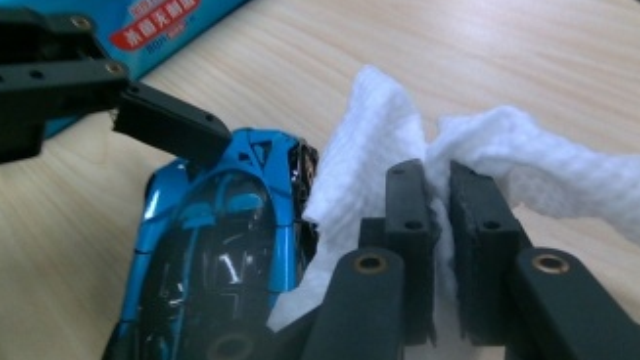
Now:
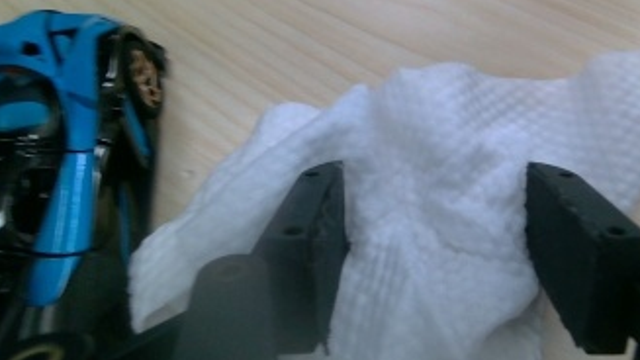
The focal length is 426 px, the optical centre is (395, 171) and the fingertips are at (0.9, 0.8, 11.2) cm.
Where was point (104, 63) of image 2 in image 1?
[294, 168]
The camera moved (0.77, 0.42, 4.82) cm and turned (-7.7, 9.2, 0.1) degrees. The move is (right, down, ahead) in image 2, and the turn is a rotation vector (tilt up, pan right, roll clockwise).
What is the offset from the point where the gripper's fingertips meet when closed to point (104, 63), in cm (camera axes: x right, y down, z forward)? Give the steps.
Match in image 1: (294, 168)
Lens distortion: small
With the camera's turn undone = (294, 168) rotated by (7.7, -9.2, -0.1) degrees = (217, 109)
Disparity in x = 217 − 104 = 113 px
Pixels from centre = 217 − 395 = -178 px
Depth = (focal length × move right − pixels from centre × move ahead) ÷ disparity = (426 × 0.77 − (-178) × 4.82) ÷ 113 = (328.02 − (-857.96)) ÷ 113 = 1185.98 ÷ 113 = 10.5 cm
Right of the camera = (x − centre x) × depth ÷ focal length = (104 − 395) × 10.5 ÷ 426 = -7.2 cm
Down from the camera = (y − centre y) × depth ÷ focal length = (63 − 171) × 10.5 ÷ 426 = -2.7 cm
Offset = (right, down, depth) − fingertips = (-7.2, -2.7, 10.5) − (0.9, 0.8, 11.2) = (-8.1, -3.5, -0.7) cm
Would closing now pinch that exact spot? no
